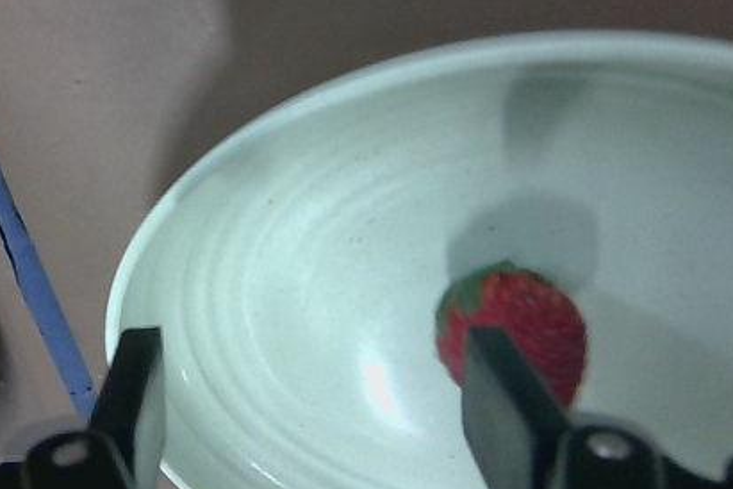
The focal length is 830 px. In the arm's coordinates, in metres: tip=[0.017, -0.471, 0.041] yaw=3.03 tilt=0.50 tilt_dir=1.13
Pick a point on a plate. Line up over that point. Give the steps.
Plate: pixel (277, 272)
Going straight down, the gripper lands at: (336, 233)
Error right in the picture: about -0.013 m
Error up in the picture: about -0.015 m
Picture right, in the arm's axes = (cos(yaw), sin(yaw)) = (cos(3.03), sin(3.03)) = (-0.994, 0.111)
Picture up, in the arm's axes = (-sin(yaw), cos(yaw)) = (-0.111, -0.994)
Move = error right * picture right + error up * picture up = -0.013 * (-0.994, 0.111) + (-0.015) * (-0.111, -0.994) = (0.015, 0.013) m
Goal = tip + move = (0.017, -0.471) + (0.015, 0.013) = (0.032, -0.458) m
Length of the move = sqrt(0.015^2 + 0.013^2) = 0.01985 m
Already lined up (within 0.02 m)? 0.01985 < 0.02, so yes
